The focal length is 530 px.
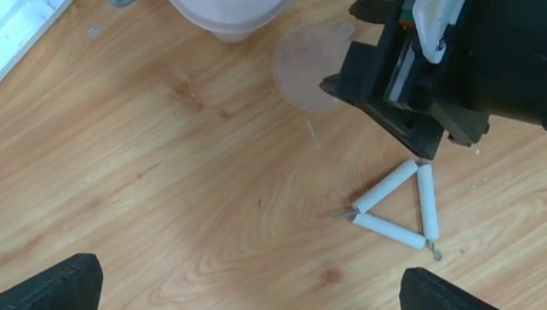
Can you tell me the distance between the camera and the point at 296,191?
0.39m

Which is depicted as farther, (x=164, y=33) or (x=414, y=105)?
(x=164, y=33)

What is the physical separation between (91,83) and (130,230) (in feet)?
0.36

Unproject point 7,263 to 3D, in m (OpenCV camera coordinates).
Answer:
(-0.194, 0.078, 0.367)

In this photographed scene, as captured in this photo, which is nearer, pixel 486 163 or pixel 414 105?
pixel 414 105

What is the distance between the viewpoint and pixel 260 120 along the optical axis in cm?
38.6

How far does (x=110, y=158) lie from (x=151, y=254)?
75 millimetres

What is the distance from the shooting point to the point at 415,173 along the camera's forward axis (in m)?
0.39

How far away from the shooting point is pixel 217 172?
1.253ft

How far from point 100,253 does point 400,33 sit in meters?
0.27

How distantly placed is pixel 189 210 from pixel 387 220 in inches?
5.73

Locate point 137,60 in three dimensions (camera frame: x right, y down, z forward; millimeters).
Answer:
(-98, -68, 381)

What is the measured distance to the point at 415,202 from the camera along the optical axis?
1.283 ft

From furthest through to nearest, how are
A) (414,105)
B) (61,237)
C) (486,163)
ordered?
1. (486,163)
2. (61,237)
3. (414,105)

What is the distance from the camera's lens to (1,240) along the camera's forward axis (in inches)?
14.46

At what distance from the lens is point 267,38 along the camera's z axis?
38.9 cm

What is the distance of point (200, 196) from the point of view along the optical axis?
380 millimetres

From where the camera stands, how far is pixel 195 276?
37.7 cm

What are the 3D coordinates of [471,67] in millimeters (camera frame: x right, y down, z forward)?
(77, -34, 211)

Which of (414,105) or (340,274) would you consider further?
(340,274)

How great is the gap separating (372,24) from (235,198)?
0.16 meters

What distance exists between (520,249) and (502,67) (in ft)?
0.79

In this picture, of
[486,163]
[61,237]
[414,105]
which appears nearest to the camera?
[414,105]
